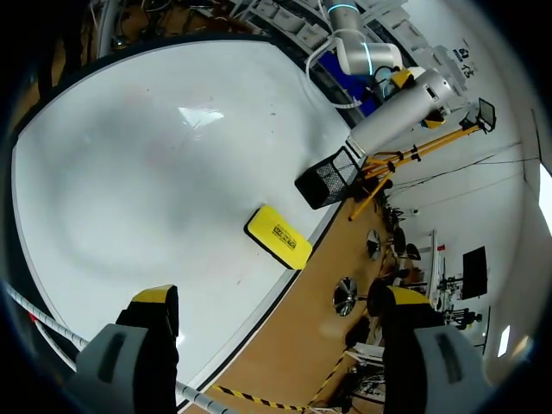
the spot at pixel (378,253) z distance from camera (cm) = 199
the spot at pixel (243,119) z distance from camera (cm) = 32
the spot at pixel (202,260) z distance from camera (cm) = 22
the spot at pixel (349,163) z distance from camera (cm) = 32
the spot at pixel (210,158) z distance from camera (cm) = 26
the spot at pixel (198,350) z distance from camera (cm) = 18
